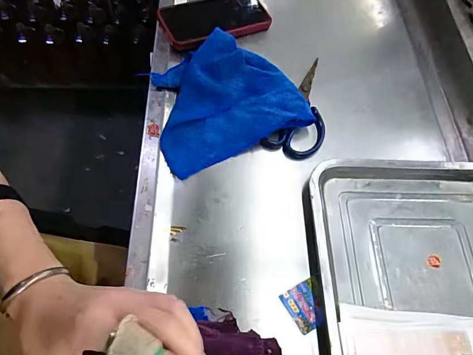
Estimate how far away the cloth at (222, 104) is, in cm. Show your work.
Edges: (159, 147), (298, 88)
True size: about 20.0 cm
Size in the image = sqrt((298 - 159)^2 + (147 - 88)^2) = 151 px
Focal length: about 340 px
Distance from the camera = focal length * true size / size in the image = 340 * 20.0 / 151 = 45.0 cm
